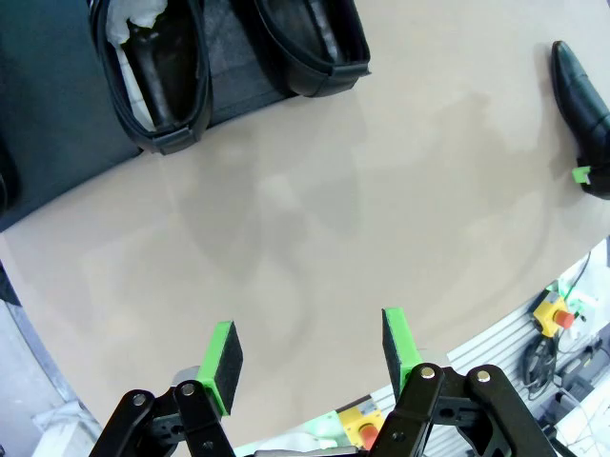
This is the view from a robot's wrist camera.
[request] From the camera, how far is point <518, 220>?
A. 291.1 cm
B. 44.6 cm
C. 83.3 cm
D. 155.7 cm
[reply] B
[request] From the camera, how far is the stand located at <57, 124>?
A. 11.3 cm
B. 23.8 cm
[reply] B
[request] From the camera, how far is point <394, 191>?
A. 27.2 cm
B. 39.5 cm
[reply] B
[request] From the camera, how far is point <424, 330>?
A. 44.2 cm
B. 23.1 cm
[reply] A
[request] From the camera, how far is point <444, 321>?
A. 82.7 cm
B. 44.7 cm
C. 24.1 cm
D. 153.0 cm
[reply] B
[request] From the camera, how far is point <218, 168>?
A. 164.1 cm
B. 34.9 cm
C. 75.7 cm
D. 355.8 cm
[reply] B
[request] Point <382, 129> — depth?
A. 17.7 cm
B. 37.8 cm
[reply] B
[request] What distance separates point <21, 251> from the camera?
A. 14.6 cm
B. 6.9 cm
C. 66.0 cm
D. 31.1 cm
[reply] D
